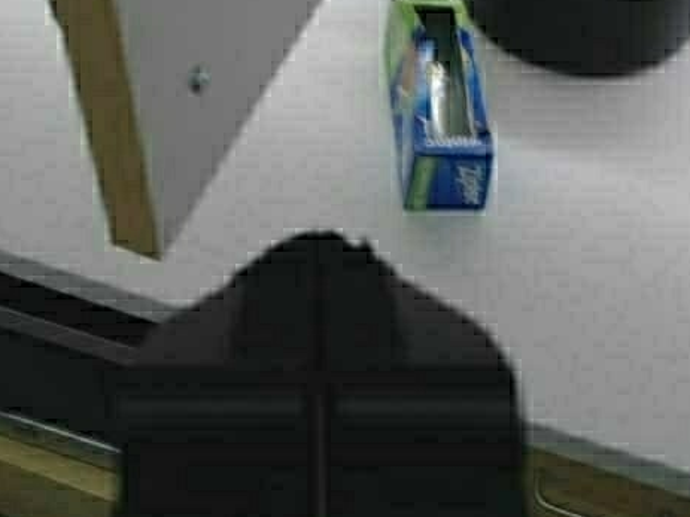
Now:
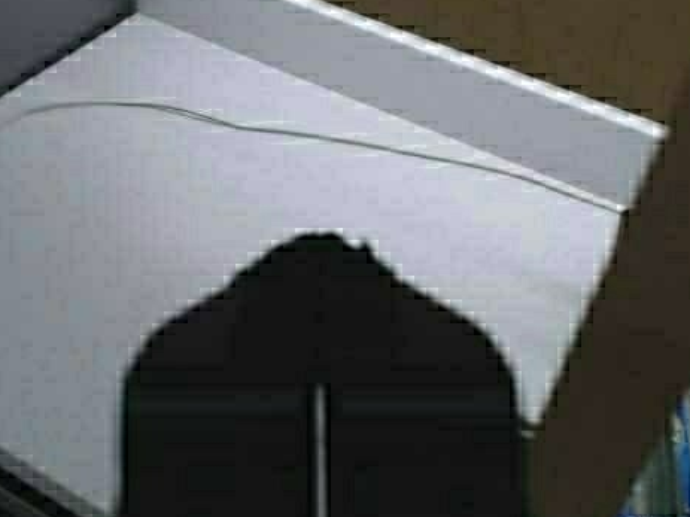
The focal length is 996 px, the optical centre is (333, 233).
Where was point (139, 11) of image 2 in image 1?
out of view
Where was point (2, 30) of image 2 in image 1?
out of view
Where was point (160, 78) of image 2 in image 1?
out of view
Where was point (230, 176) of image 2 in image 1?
out of view
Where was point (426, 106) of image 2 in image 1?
out of view
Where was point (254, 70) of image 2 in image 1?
out of view
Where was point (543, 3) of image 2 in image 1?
out of view
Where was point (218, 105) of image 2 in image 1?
out of view
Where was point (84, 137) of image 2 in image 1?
out of view
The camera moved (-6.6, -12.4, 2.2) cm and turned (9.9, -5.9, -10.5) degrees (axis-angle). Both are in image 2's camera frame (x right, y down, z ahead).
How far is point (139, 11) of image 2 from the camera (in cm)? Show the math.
In image 1: out of view, so can't triangulate
Depth by eye ≈ 119.7 cm
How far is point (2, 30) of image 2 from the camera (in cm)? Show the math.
In image 1: out of view, so can't triangulate
Depth by eye ≈ 103.1 cm
